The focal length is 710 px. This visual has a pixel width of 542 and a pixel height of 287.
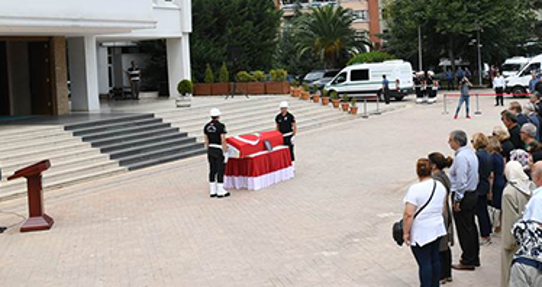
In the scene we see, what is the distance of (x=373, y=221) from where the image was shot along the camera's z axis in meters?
11.2

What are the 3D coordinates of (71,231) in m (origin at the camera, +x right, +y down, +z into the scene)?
(-3.18, 1.40, 11.72)

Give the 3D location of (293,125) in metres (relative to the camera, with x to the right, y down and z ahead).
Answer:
(0.53, -0.42, 16.46)

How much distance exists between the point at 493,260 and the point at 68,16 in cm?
1538

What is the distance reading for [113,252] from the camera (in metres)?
10.2

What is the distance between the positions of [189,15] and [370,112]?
29.2 ft

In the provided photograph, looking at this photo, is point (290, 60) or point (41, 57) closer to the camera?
point (41, 57)

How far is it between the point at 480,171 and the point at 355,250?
2052mm

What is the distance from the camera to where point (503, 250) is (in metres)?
7.30

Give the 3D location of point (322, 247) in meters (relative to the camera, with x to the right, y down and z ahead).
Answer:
(0.72, 1.43, 9.84)

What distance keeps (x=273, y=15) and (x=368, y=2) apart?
36573 mm

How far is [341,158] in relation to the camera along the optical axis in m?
18.4

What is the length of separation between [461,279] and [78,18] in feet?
51.6

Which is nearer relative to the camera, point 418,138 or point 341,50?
point 418,138

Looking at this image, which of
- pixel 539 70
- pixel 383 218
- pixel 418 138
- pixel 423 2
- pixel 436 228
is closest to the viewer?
pixel 436 228

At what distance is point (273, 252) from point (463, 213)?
273 cm

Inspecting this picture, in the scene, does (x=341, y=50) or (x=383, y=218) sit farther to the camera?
(x=341, y=50)

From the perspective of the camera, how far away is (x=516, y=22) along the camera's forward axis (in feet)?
155

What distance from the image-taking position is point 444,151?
18.2 m

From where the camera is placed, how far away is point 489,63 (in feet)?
157

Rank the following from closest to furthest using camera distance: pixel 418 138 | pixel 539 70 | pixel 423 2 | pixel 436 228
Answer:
pixel 436 228
pixel 418 138
pixel 539 70
pixel 423 2

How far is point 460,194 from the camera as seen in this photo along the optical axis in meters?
8.21

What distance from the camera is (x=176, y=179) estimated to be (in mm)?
16601
